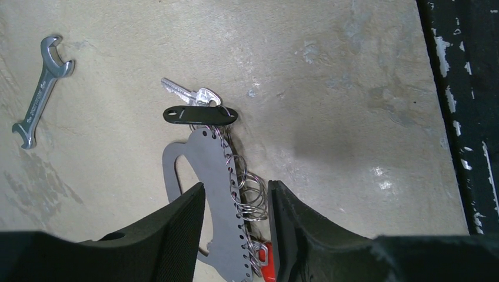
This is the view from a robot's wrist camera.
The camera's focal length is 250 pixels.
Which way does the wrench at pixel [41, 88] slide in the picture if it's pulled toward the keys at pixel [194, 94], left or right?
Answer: right
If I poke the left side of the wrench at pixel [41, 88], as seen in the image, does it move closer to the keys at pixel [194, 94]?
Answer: yes
